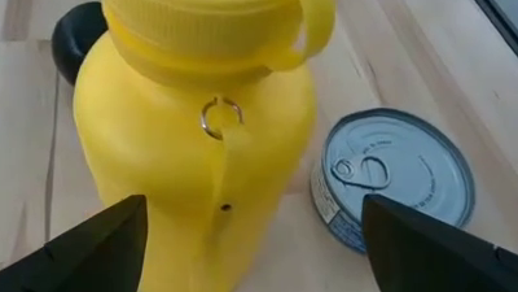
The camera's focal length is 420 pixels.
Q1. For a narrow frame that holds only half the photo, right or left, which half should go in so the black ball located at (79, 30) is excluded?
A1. right

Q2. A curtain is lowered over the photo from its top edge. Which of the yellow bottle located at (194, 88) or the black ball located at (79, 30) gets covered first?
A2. the black ball

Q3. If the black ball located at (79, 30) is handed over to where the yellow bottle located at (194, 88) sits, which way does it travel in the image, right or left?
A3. right

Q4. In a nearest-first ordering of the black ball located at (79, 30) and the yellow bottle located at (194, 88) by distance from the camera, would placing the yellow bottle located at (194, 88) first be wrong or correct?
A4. correct

